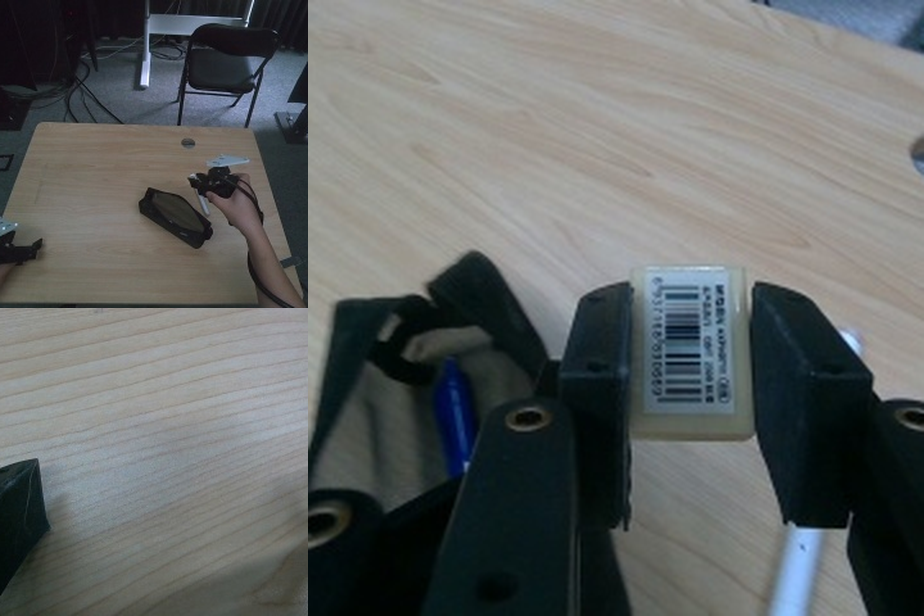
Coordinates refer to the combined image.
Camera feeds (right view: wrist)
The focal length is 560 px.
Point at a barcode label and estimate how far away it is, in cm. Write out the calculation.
Position in the image: (688, 348)
Edge pixels: (645, 339), (730, 339)
Apparent size = 730 - 645 = 85 px
Physical size ≈ 1.6 cm
Distance from the camera = focal length × physical size / apparent size = 560 × 1.6 / 85 = 10.5 cm
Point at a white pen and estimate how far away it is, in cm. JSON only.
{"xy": [797, 570], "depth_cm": 19.8}
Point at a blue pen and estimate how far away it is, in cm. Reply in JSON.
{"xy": [455, 414], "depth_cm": 24.0}
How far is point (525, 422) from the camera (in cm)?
7.3
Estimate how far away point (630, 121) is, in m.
0.350
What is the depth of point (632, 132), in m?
0.345
